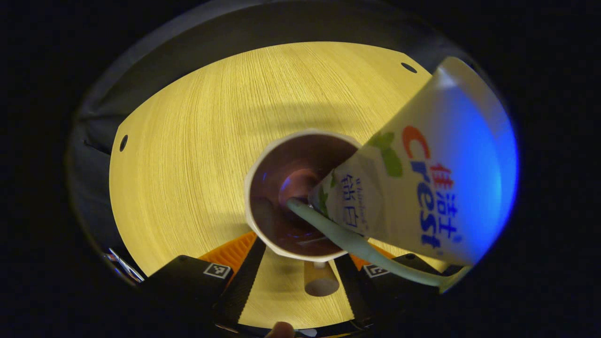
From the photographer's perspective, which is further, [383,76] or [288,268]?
[383,76]

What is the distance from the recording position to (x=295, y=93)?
0.236 m

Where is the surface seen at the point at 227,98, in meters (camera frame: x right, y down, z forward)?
(-0.133, -0.157, 0.227)

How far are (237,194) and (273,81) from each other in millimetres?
241

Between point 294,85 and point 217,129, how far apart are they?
16.6 cm

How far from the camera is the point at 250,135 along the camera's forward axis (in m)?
0.216

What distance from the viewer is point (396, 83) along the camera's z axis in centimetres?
26.8

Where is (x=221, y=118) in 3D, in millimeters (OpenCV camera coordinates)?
(-133, -106, 219)

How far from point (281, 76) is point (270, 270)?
393mm

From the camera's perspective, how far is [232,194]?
199mm

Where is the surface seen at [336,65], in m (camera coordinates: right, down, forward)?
(0.086, -0.279, 0.252)

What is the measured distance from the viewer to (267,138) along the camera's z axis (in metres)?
0.217

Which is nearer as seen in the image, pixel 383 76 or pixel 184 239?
pixel 184 239

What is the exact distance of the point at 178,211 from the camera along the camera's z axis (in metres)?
0.189

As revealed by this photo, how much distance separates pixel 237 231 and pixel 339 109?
27.4cm

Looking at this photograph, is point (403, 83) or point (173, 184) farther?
point (403, 83)

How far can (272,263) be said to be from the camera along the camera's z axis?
183 millimetres

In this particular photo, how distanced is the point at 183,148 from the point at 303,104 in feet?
0.754

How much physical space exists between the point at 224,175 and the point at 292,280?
0.215 m

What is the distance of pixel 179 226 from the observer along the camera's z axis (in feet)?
0.606

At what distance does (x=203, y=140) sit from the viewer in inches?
8.33
